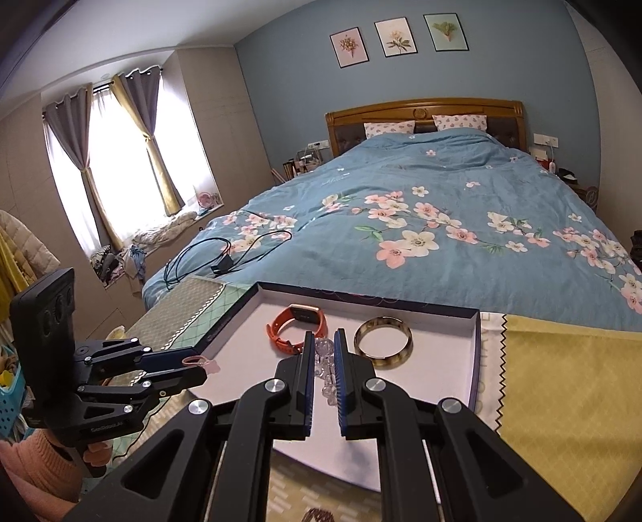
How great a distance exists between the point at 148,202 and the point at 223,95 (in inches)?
54.96

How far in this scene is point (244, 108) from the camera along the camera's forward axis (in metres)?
2.24

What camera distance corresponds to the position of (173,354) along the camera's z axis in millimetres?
177

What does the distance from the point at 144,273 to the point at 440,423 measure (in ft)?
7.45

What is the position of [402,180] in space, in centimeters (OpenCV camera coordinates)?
(30.1, -36.5, 84.1)

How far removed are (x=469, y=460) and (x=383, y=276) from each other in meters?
0.42

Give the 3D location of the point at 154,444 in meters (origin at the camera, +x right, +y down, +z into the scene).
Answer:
(-0.048, 0.047, 0.045)

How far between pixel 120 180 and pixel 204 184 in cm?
94.3

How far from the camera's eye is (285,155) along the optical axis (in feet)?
8.49

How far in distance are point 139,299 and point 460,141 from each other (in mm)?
2779

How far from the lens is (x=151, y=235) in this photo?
1.78 m

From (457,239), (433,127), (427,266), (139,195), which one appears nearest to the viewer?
(427,266)

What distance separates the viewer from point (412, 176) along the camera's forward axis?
89.2 cm

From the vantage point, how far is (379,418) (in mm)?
70

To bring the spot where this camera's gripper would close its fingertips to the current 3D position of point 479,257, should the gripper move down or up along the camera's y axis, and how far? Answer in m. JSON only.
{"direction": "up", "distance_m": 0.079}

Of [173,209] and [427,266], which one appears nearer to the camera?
[427,266]

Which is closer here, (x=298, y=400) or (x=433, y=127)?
(x=298, y=400)

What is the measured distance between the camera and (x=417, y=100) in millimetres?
1536

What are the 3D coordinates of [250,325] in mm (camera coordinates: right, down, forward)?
(-100, 65, 328)

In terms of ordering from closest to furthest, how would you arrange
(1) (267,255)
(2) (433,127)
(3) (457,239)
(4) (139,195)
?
(3) (457,239)
(1) (267,255)
(2) (433,127)
(4) (139,195)

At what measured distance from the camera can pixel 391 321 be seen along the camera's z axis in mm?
265

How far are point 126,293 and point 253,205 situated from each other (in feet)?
4.72

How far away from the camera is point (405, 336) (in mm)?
248

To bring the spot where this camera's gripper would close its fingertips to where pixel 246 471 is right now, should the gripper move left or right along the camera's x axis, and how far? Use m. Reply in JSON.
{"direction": "left", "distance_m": 0.019}

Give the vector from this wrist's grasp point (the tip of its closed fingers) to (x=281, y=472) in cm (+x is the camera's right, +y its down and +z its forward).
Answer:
(-3.6, 12.8, 3.1)

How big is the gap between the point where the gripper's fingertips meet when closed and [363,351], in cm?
13.3

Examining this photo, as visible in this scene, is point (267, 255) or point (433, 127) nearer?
point (267, 255)
